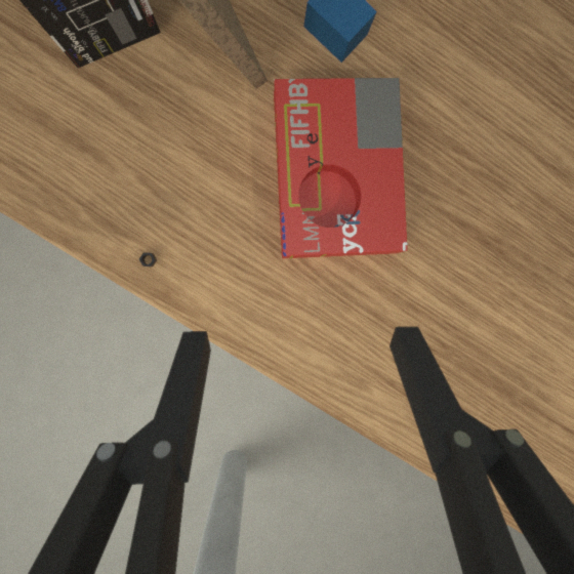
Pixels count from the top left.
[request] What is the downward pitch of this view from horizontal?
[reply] 86°.
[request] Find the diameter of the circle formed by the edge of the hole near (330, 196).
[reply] 4.3 cm.
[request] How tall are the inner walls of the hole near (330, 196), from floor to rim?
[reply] 1.4 cm.
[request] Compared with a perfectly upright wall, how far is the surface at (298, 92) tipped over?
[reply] 90°.
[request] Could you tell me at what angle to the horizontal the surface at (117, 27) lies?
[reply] 90°.
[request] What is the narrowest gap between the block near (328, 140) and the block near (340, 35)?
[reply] 2.4 cm.
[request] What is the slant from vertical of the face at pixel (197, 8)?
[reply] 0°.
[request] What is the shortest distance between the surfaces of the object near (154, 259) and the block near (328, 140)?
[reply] 8.9 cm.
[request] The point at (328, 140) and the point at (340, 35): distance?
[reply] 7.3 cm.
